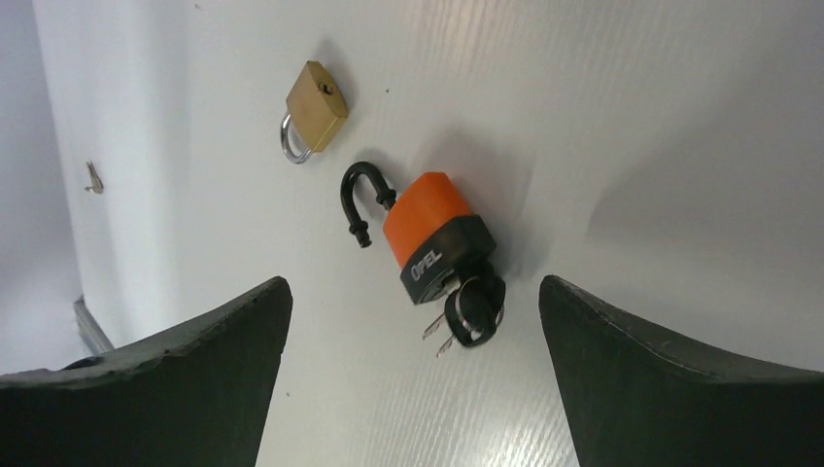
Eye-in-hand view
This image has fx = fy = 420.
Input: State the position of the key relative to the fingertips of the gripper as x, y, z values in inches, with the camera axes being x right, y down, z forward.
Output: (0.9, 0.4, 0.6)
